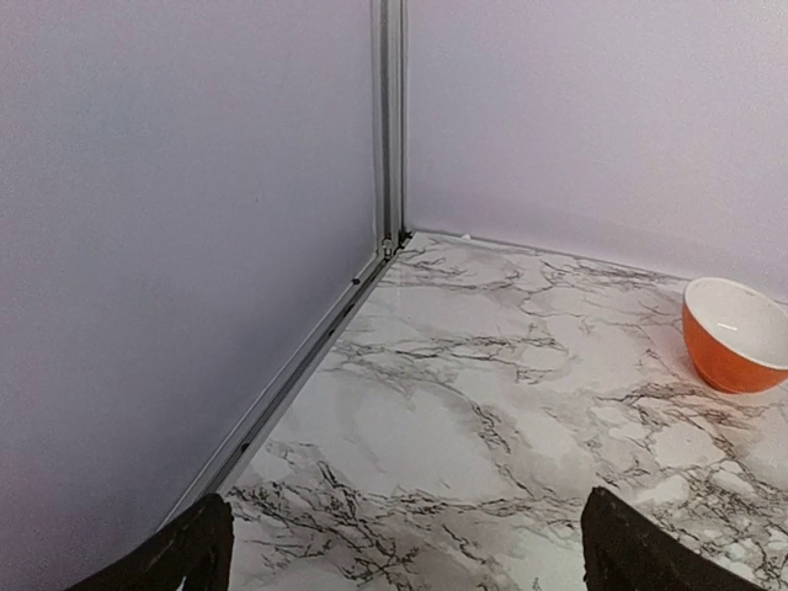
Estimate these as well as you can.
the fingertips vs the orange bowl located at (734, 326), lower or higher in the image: Lower
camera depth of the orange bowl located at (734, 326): 27.8 cm
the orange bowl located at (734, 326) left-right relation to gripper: Right
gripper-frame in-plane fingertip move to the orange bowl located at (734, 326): Right by 28.4 cm and down by 4.7 cm
